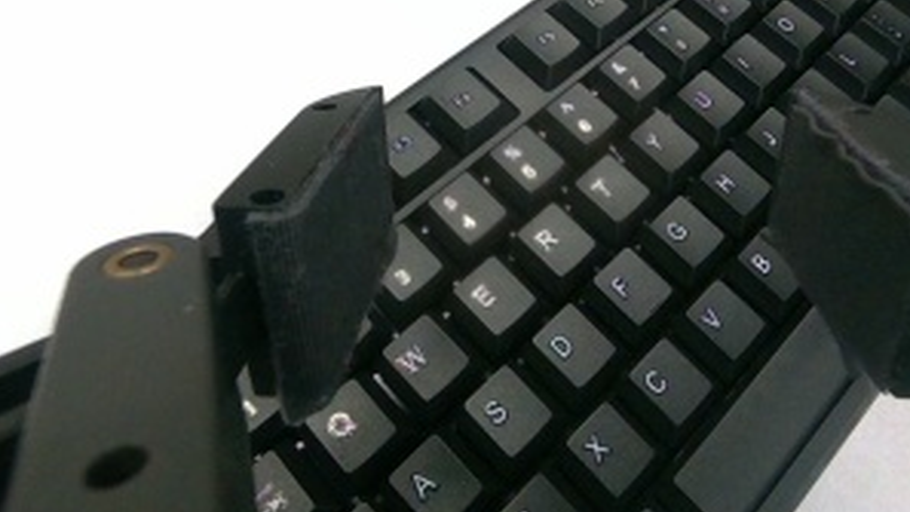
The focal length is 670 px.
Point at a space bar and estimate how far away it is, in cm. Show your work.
Location: (721, 482)
Edges: (732, 408), (792, 456)
Apparent span = √((792 - 732)² + (456 - 408)²) = 77 px
Actual span ≈ 1.5 cm
Distance from the camera = focal length × actual span / apparent span = 670 × 1.5 / 77 = 13.1 cm
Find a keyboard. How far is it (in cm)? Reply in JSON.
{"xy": [605, 397], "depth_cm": 13.9}
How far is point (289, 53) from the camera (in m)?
0.188
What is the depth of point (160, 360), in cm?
6.2
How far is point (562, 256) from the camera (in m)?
0.146
